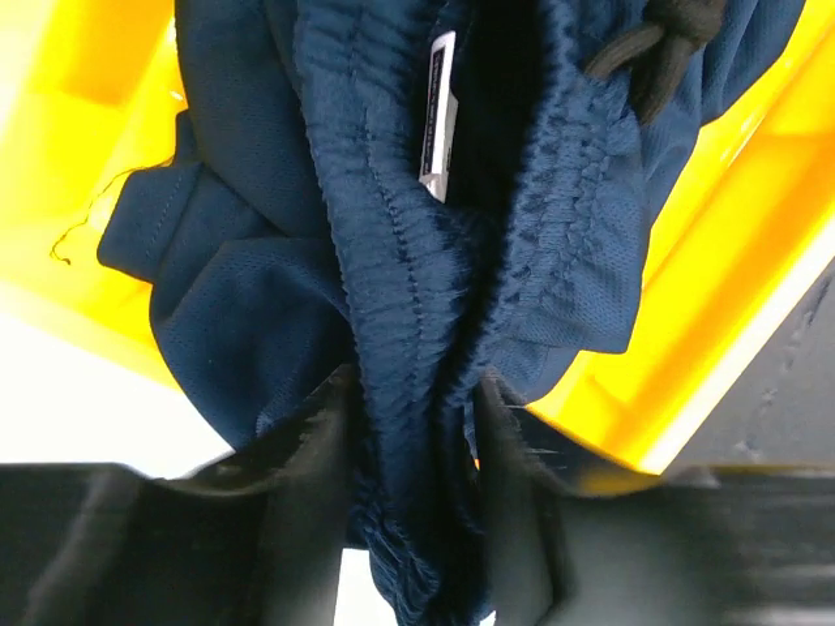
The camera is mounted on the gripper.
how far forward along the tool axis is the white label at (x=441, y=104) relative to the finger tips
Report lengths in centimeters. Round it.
3 cm

